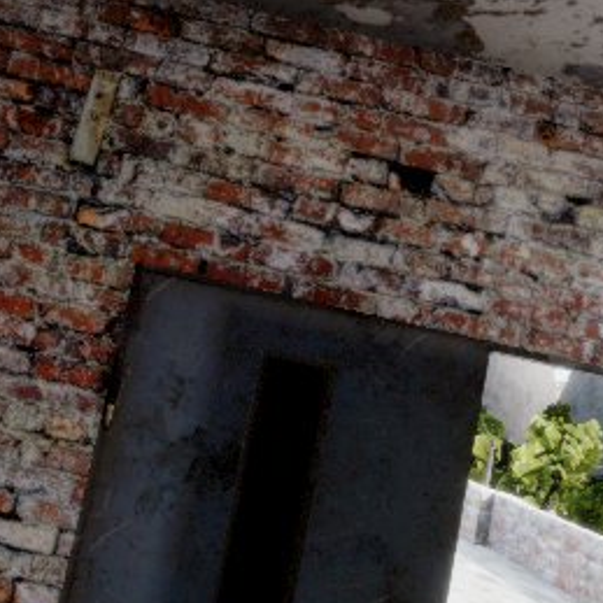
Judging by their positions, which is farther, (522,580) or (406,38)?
(522,580)

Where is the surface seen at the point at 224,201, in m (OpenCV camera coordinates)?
(-0.28, -0.36, 2.65)

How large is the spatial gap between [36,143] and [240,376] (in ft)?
3.57

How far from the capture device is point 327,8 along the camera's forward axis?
8.62 ft

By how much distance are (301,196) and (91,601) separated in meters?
1.57

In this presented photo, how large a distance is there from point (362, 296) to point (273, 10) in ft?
3.55

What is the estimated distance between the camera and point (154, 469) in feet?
8.24

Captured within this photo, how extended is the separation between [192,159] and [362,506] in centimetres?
130

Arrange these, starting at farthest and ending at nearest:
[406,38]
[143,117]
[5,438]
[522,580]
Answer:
[522,580] > [406,38] > [143,117] > [5,438]

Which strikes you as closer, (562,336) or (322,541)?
(322,541)

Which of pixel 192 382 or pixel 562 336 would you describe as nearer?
pixel 192 382

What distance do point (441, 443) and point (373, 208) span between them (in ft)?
2.73

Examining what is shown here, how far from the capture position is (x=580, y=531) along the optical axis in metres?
10.5

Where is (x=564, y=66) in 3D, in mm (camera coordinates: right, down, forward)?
(892, -843, 2862)

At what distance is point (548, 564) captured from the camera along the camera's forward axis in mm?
11027

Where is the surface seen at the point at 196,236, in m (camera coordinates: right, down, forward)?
(-0.38, -0.24, 2.62)

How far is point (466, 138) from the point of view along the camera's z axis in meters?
2.88

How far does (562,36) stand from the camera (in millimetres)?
2638

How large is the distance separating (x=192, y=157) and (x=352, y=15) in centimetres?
74

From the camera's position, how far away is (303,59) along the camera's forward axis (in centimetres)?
274

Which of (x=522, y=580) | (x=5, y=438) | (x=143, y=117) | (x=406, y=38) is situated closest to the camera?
(x=5, y=438)

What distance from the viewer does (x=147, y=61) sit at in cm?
260

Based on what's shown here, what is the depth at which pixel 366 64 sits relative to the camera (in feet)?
9.19
